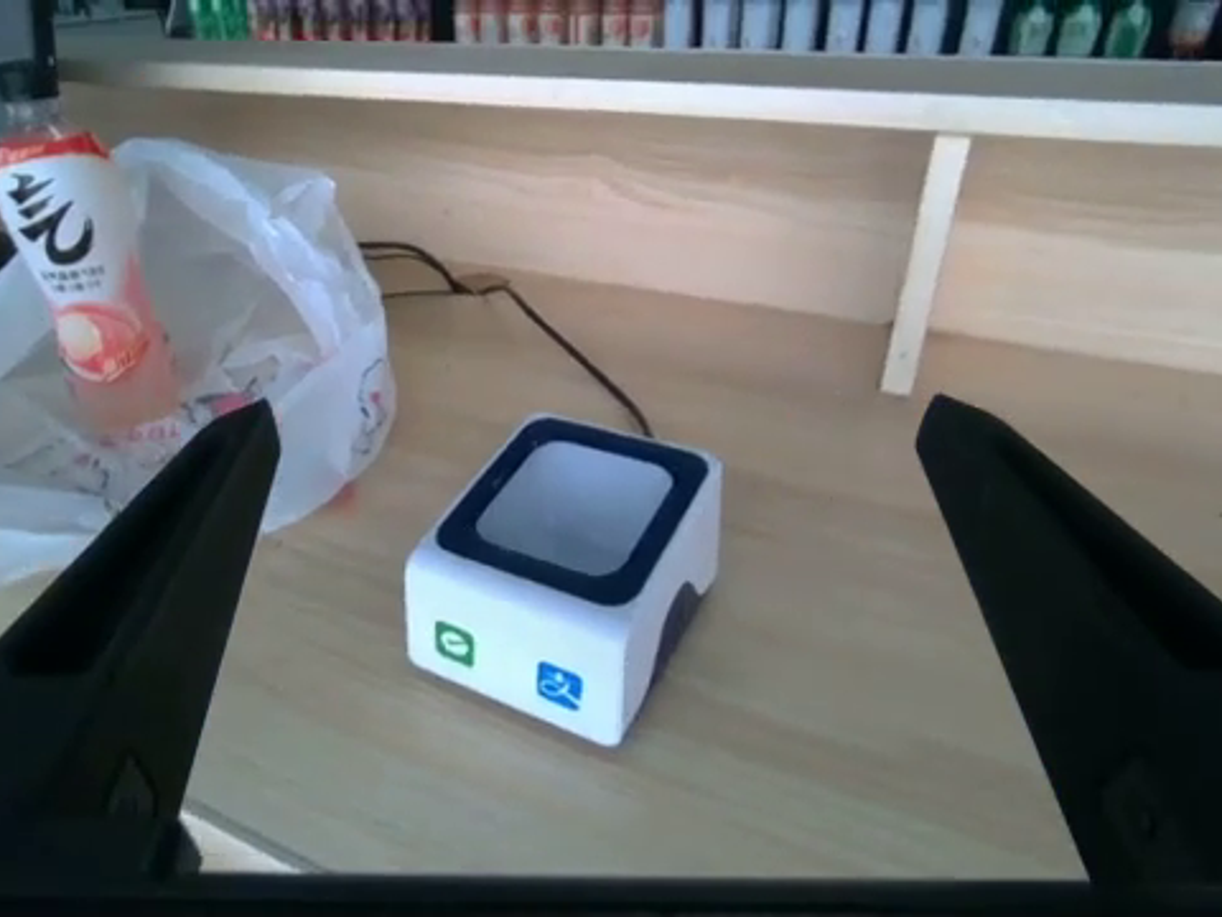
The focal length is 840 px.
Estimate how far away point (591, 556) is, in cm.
31.3
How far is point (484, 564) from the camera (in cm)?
31.2
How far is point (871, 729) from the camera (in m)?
0.31
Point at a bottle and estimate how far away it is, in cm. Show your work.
Pixel: (57, 182)
Endpoints: (6, 61), (153, 419)
Apparent size = √((153 - 6)² + (419 - 61)²) = 387 px
Actual size ≈ 20.4 cm
Depth = focal length · actual size / apparent size = 840 · 20.4 / 387 = 44.3 cm
